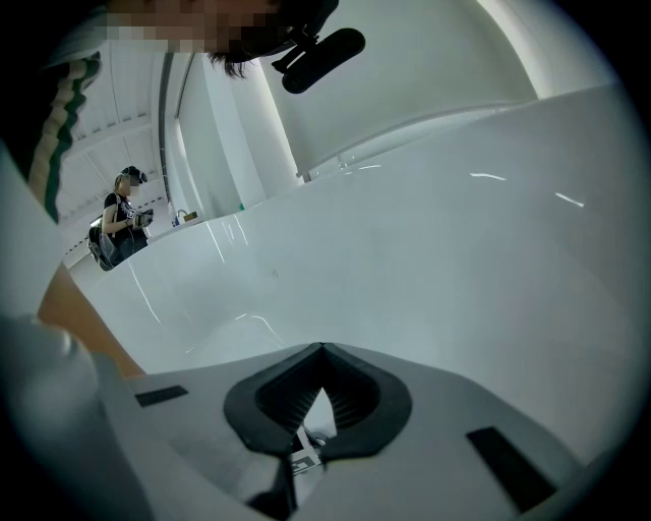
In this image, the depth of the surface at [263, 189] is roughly 457 mm.
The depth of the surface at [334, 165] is 466 mm.
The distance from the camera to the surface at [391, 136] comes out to 321 mm.
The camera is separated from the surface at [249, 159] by 424 mm.
